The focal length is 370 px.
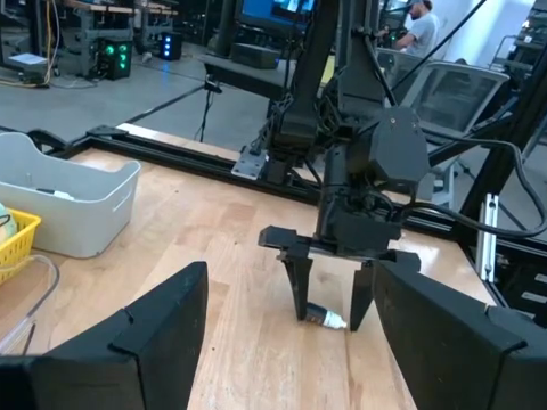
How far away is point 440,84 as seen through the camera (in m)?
1.681

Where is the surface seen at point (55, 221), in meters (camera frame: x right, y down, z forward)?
(-0.238, 0.018, 0.389)

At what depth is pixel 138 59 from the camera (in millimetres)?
5287

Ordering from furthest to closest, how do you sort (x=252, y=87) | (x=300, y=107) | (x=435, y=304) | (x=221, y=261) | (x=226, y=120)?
(x=226, y=120) → (x=252, y=87) → (x=300, y=107) → (x=221, y=261) → (x=435, y=304)

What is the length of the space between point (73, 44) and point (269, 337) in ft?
15.300

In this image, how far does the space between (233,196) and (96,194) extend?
0.230 metres

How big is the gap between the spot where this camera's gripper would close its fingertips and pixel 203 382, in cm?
26.1

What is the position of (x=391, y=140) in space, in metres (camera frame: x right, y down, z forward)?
(0.111, -0.061, 0.354)

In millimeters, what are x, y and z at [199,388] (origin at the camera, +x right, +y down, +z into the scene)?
(-64, 160, 316)

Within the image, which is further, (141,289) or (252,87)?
(252,87)

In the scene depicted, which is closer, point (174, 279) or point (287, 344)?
point (174, 279)

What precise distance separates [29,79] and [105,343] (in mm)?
4432

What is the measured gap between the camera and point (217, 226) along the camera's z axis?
1.816ft

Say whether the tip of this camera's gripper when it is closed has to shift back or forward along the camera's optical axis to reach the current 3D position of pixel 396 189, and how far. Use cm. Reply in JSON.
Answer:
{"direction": "forward", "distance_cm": 24.7}

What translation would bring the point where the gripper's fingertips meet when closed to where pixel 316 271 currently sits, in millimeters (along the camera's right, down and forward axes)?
(54, 72, 402)

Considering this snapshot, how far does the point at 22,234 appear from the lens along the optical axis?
0.350m

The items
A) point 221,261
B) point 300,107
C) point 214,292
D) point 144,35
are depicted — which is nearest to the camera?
point 214,292

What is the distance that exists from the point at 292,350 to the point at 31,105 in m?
3.627

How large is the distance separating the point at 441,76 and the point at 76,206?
169.7 centimetres

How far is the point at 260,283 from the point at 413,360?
0.383 m

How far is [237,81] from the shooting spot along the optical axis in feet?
3.630

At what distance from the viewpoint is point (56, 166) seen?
0.503 m

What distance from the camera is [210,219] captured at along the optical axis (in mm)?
566

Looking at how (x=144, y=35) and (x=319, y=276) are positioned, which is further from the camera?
(x=144, y=35)

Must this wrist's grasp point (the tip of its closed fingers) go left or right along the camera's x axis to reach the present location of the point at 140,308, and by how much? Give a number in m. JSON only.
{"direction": "left", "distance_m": 0.032}

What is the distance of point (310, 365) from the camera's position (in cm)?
36.8

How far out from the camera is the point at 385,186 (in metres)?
0.359
